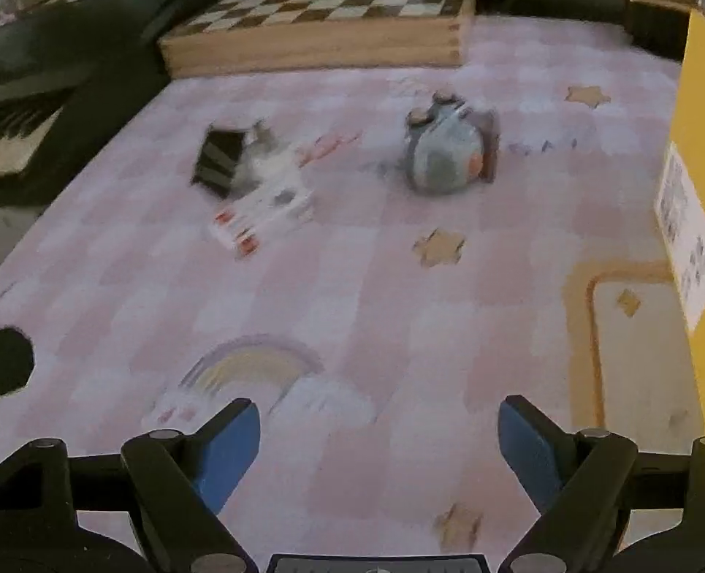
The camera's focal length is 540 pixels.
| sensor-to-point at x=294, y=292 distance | 0.267 m |
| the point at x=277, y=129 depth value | 0.385 m |
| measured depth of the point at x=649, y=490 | 0.075 m |
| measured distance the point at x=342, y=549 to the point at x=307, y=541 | 0.013 m |
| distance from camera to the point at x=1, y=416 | 0.237 m |
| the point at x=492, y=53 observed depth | 0.434 m |
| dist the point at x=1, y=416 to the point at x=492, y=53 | 0.453 m |
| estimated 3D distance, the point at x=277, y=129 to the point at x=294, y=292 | 0.168 m |
